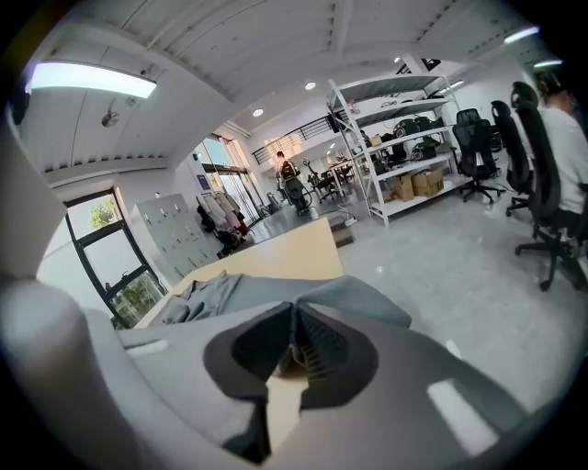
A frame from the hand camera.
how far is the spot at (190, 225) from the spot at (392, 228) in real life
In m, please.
about 3.1 m

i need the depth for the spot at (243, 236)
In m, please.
about 3.6 m

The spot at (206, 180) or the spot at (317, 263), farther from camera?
the spot at (206, 180)

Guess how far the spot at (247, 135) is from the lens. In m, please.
about 6.1 m

